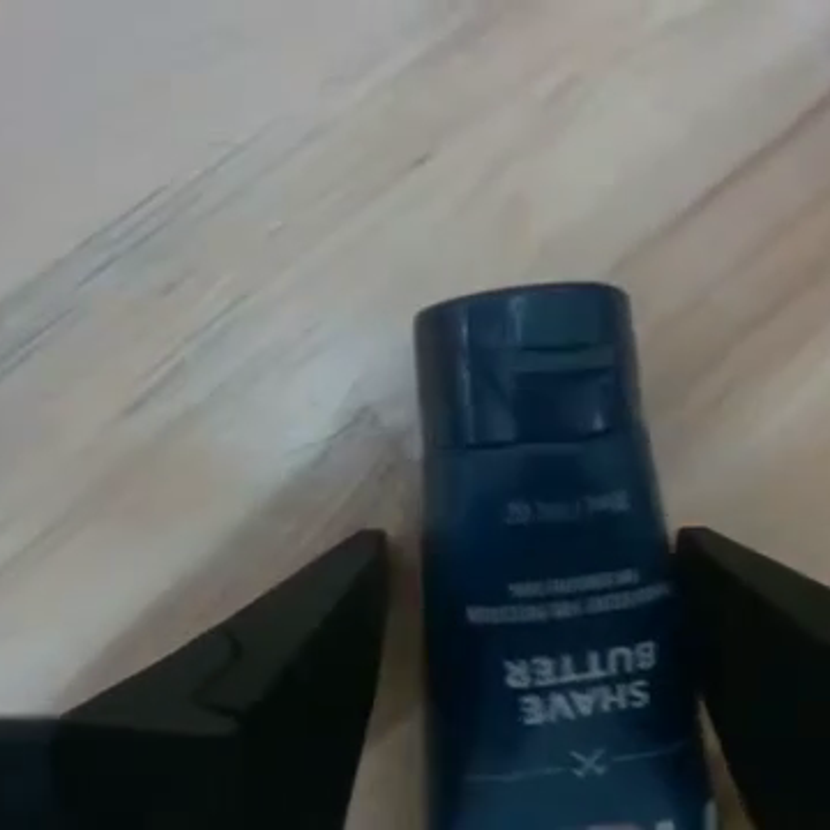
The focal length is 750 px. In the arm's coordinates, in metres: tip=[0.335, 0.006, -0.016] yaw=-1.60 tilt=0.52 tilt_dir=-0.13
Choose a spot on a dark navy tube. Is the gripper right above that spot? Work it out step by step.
Dark navy tube: pixel (566, 736)
Spot straight below the gripper: (539, 553)
Gap right in the picture ≈ -0.001 m
Gap up in the picture ≈ -0.019 m
Picture right, in the arm's axes = (cos(yaw), sin(yaw)) = (cos(-1.60), sin(-1.60)) = (-0.029, -1.000)
Picture up, in the arm's axes = (-sin(yaw), cos(yaw)) = (1.000, -0.029)
Move = gap right × picture right + gap up × picture up = -0.001 × (-0.029, -1.000) + (-0.019) × (1.000, -0.029) = (-0.019, 0.002) m
Target = tip + move = (0.335, 0.006) + (-0.019, 0.002) = (0.316, 0.008) m
Length of the move = √((-0.019)² + 0.002²) = 0.019 m
Lined up (within 0.02 m)? 0.019 < 0.02, so yes
